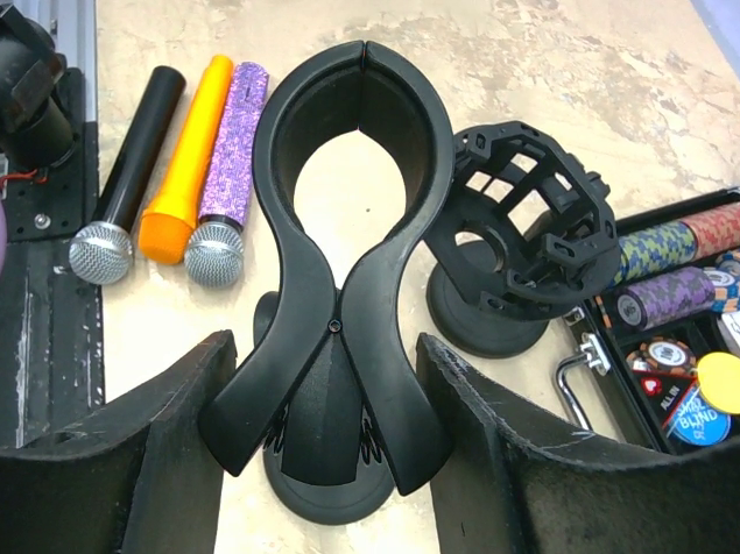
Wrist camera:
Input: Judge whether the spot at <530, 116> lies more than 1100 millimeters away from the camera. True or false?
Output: False
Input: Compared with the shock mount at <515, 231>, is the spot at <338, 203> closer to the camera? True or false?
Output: False
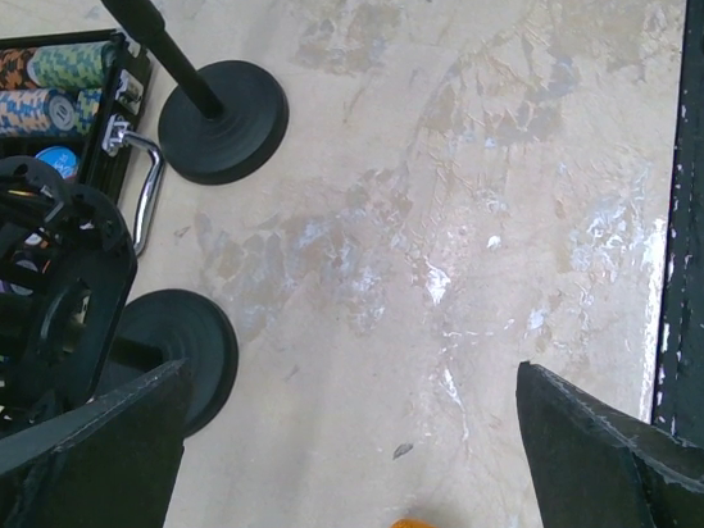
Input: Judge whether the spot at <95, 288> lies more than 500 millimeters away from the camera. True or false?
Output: False
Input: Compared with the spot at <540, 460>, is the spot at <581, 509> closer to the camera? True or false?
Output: True
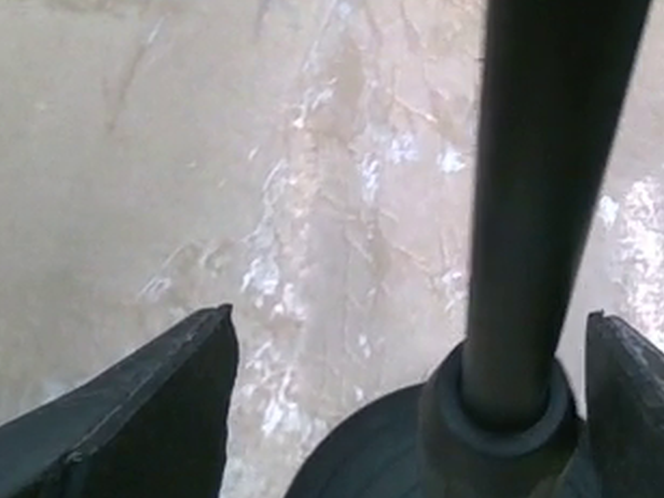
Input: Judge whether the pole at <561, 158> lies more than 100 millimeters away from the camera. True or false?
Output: False
